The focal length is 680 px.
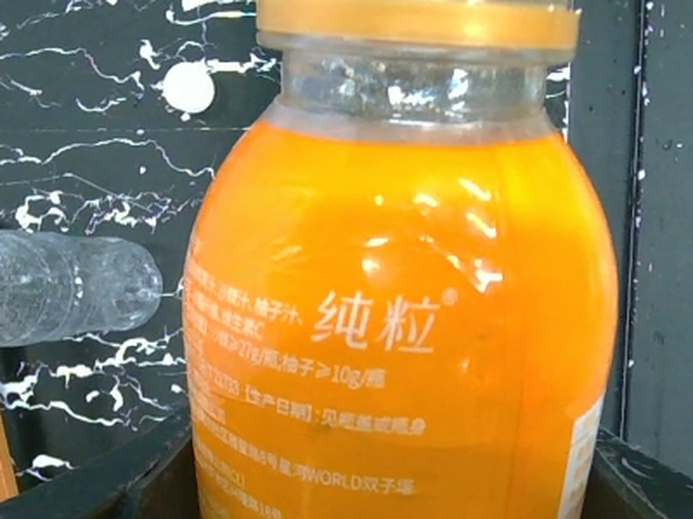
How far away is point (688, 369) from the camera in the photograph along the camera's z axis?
379 mm

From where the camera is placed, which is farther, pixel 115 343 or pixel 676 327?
pixel 115 343

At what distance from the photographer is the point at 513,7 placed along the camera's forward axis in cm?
7.4

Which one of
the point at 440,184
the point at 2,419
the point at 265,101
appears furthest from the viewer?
the point at 2,419

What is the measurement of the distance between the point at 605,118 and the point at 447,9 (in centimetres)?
37.5

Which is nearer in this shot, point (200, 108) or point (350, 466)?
point (350, 466)

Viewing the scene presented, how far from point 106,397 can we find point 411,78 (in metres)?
0.470

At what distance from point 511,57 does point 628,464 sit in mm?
60

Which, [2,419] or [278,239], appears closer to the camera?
[278,239]

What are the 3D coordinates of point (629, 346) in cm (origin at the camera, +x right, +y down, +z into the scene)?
(17.0, 5.2, 39.1)

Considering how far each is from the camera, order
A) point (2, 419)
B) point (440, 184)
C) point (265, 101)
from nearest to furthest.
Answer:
1. point (440, 184)
2. point (265, 101)
3. point (2, 419)

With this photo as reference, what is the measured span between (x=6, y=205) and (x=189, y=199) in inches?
5.97

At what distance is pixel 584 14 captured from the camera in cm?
41.7

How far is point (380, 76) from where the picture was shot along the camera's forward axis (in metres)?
0.077

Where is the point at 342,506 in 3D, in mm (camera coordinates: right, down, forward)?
(-1, 30, 80)

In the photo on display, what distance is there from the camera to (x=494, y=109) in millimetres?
78

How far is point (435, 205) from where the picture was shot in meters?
0.075

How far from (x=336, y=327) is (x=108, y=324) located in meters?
0.395

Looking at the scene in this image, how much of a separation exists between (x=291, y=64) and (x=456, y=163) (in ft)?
0.079

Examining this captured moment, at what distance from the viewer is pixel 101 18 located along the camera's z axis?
0.510m

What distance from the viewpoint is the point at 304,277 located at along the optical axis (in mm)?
76

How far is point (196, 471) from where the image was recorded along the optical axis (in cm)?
10.1

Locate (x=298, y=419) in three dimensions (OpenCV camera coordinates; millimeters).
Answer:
(-6, 19, 79)
